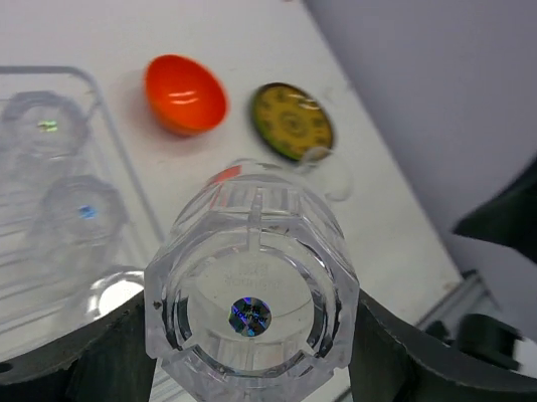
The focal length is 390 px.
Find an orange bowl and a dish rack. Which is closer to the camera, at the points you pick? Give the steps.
Orange bowl: pixel (187, 97), depth ≈ 52.8 cm
Dish rack: pixel (1, 312), depth ≈ 35.4 cm
Comparison: 35.4 < 52.8
Answer: dish rack
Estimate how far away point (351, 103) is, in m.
0.787
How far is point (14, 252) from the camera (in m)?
0.376
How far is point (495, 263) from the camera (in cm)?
77.5
